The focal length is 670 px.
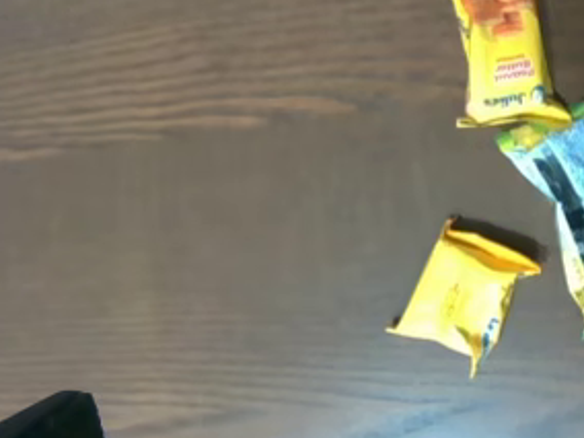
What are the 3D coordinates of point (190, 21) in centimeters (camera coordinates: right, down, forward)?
(-6.8, -13.7, 47.5)

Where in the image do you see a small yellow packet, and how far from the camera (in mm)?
(459, 295), 355 mm

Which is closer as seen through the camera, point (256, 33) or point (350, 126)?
point (350, 126)

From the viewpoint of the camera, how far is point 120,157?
0.483 meters

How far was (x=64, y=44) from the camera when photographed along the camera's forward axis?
51.4 centimetres

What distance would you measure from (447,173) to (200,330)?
185 mm

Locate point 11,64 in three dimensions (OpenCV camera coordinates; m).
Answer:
(-0.204, -0.115, 0.530)

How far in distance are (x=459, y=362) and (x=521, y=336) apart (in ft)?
0.127

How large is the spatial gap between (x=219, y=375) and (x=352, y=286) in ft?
0.337

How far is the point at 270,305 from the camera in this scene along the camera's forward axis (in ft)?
1.402

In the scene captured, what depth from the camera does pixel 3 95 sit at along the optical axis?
0.529 m

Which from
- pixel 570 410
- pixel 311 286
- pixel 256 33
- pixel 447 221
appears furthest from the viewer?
pixel 256 33

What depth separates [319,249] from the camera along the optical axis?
41.9 centimetres

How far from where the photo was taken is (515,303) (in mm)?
369

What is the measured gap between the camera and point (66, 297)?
19.12 inches

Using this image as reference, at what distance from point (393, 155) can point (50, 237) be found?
0.250 metres

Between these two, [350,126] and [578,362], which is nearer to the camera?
[578,362]

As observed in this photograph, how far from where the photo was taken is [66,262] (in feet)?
1.605

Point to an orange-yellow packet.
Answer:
(492, 29)
